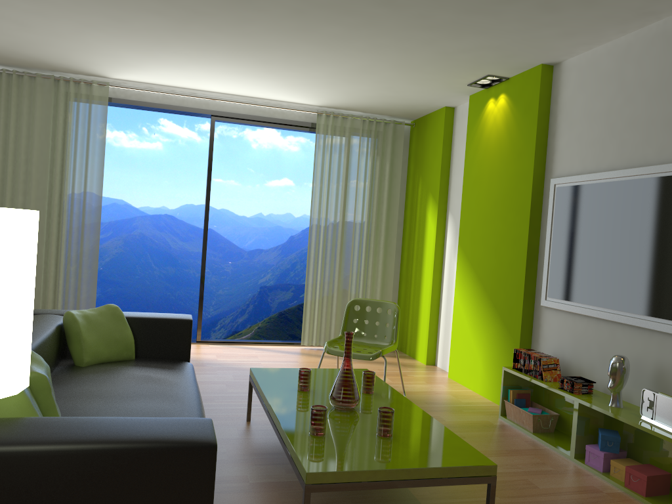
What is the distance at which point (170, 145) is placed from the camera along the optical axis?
1193 cm

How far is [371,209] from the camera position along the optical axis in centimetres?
655

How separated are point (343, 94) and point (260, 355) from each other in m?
2.71

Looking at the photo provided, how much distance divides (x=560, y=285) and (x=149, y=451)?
3.25m

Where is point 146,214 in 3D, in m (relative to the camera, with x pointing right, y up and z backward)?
(-3.86, 0.75, -11.82)

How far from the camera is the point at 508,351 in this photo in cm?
453

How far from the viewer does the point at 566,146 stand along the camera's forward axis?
164 inches

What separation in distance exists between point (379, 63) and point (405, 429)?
2.99 meters

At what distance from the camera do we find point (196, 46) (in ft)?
14.9

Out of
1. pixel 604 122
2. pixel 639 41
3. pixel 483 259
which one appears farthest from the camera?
pixel 483 259

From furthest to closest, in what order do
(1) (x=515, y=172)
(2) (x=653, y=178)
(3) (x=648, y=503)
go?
(1) (x=515, y=172), (2) (x=653, y=178), (3) (x=648, y=503)

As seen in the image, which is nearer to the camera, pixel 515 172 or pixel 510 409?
pixel 510 409

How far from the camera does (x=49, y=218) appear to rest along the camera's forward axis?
567 cm

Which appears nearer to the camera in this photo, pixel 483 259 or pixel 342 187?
pixel 483 259

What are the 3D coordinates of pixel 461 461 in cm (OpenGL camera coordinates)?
(52, -86, -241)

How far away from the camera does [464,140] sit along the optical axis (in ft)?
18.6

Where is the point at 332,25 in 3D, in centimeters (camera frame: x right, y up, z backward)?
(-2, 150, -387)

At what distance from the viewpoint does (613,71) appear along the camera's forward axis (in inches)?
148

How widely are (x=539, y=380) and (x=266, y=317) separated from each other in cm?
912

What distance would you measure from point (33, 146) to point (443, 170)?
4007 millimetres

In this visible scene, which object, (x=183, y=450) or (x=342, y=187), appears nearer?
(x=183, y=450)

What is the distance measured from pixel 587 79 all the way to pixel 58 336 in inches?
149

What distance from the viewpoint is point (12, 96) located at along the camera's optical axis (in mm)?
5493
